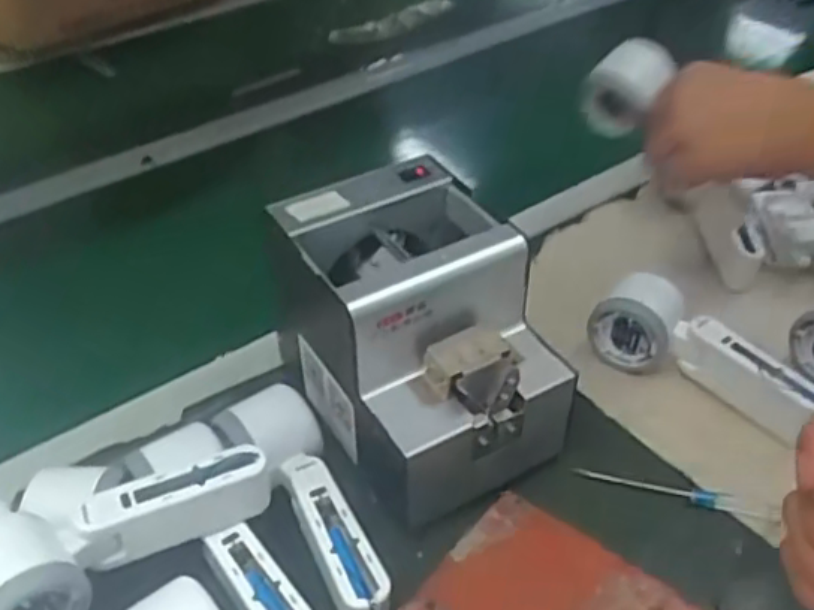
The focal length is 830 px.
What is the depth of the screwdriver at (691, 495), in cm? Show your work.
Edge pixels: (573, 469), (780, 515)
Actual size parallel to the image plane: about 13.6 cm
Size in the image = sqrt((780 - 573)^2 + (515 - 469)^2) = 212 px
Distance from the camera = focal length * actual size / size in the image = 830 * 13.6 / 212 = 53.2 cm
